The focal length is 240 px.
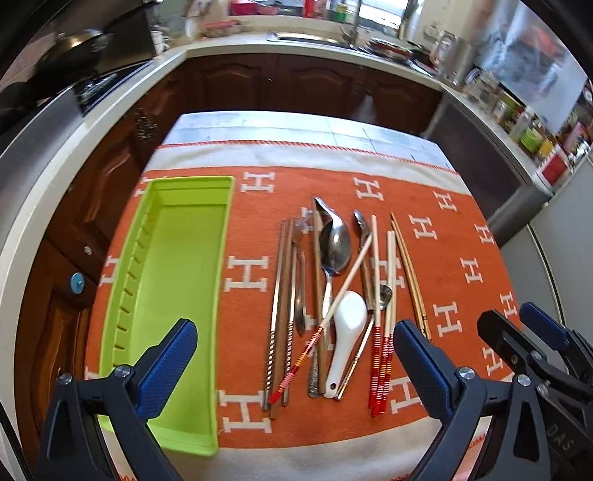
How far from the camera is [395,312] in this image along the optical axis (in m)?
0.253

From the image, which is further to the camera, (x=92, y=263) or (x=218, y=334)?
(x=92, y=263)

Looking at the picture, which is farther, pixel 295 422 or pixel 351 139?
pixel 351 139

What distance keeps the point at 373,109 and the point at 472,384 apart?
1.077 meters

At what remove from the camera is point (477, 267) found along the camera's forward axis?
1.043ft

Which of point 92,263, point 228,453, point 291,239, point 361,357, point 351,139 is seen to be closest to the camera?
point 228,453

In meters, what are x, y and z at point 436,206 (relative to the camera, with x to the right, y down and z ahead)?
(0.258, -0.067, 0.381)

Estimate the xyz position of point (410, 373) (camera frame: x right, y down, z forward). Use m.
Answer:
(0.050, 0.057, 0.083)

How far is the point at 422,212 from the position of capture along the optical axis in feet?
1.191

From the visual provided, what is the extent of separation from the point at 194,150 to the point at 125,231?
0.189 metres

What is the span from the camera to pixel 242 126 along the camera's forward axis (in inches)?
17.33

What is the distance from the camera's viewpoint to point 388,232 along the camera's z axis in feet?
1.043

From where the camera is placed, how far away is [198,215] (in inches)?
11.64

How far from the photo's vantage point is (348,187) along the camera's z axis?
1.194 feet

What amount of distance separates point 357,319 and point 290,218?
154mm

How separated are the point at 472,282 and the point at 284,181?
339 millimetres

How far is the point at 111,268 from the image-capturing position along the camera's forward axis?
23.6cm
